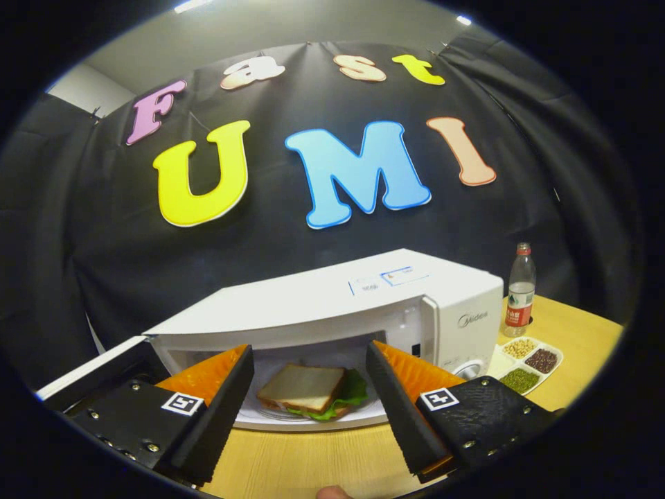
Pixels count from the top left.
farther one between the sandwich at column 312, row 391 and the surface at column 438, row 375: sandwich at column 312, row 391
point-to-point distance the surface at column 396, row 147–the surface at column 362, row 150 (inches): 3.9
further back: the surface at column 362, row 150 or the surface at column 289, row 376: surface at column 362, row 150
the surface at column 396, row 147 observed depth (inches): 20.9
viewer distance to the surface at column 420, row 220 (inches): 20.8
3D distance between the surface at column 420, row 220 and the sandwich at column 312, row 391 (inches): 19.1
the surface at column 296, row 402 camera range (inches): 9.4
